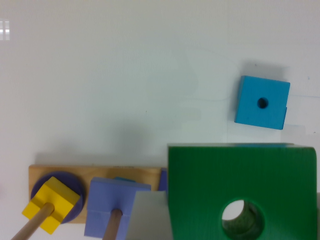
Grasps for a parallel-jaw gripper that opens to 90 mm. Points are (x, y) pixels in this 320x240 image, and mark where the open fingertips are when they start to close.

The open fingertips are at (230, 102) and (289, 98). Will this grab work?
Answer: Yes

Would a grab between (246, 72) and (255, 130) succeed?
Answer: Yes

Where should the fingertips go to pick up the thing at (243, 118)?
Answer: [[230, 98], [289, 107]]

